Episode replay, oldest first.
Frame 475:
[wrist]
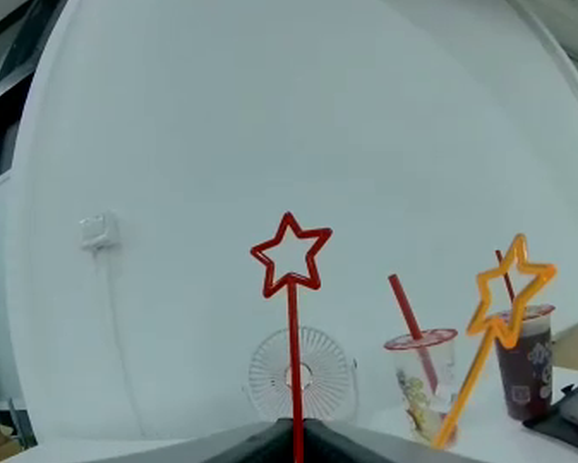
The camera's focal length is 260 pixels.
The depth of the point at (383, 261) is five hundred fifty-three millimetres.
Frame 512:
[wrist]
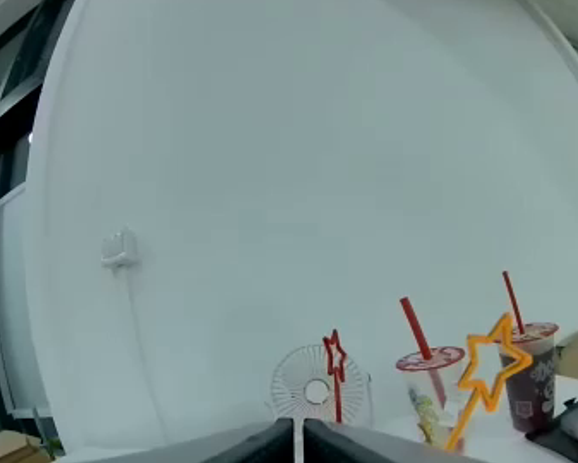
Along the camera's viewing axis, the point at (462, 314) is five hundred twenty-three millimetres out.
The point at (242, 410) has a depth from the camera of four hundred eighty-four millimetres.
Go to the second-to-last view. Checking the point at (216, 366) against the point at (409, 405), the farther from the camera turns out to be the point at (216, 366).
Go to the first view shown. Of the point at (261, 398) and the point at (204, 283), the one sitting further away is the point at (204, 283).
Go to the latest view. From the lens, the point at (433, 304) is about five hundred thirty-four millimetres away.
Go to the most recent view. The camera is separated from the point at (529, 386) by two hundred seven millimetres.
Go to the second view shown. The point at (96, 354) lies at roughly five hundred forty millimetres from the camera.
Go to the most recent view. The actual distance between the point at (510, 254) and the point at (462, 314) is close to two hundred twenty-eight millimetres.
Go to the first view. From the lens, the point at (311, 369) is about three hundred seventeen millimetres away.
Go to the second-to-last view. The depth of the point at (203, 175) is six hundred thirteen millimetres.
